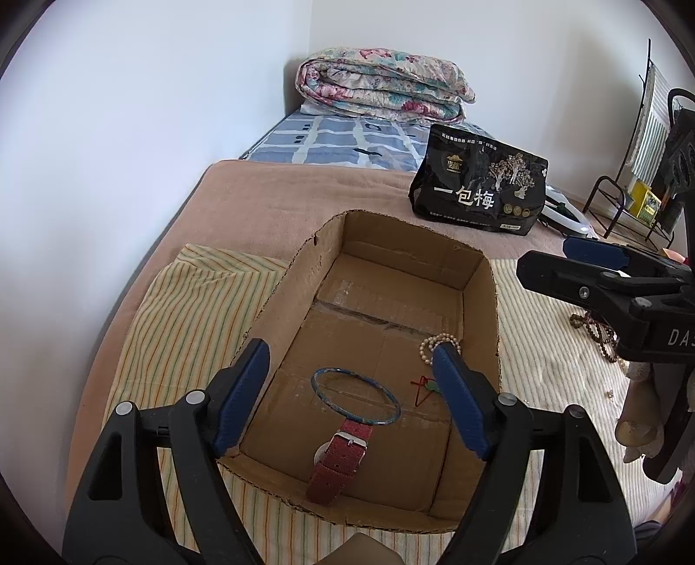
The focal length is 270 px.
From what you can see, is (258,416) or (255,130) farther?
(255,130)

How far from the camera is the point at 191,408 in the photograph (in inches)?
2.61

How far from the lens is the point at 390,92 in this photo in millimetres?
910

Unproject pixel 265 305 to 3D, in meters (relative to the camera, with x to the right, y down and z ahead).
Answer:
(-0.059, 0.022, 0.183)

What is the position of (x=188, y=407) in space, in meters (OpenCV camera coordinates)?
(-0.051, 0.043, 0.066)

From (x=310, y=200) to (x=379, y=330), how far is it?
0.26 meters

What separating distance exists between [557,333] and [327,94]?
1047 mm

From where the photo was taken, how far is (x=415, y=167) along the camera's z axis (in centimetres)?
58.6

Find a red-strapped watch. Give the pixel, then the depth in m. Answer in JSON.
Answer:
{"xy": [341, 456], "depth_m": 0.120}

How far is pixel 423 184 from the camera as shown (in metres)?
0.37

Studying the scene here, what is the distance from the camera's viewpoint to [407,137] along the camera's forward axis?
2.592 ft

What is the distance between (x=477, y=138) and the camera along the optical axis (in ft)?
1.11

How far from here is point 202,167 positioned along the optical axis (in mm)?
432

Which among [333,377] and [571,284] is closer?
[571,284]

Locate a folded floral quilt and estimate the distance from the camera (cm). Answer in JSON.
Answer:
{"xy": [382, 83], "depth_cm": 86.3}

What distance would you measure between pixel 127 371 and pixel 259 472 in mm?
166

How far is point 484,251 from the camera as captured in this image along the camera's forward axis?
1.197 ft

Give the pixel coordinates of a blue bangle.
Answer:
(355, 396)

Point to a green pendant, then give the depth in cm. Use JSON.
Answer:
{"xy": [424, 387], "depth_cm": 21.0}

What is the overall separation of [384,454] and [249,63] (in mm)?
812

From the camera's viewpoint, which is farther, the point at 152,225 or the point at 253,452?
the point at 152,225

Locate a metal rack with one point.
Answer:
[619, 214]

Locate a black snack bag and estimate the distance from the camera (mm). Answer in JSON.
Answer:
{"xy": [478, 183], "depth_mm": 368}
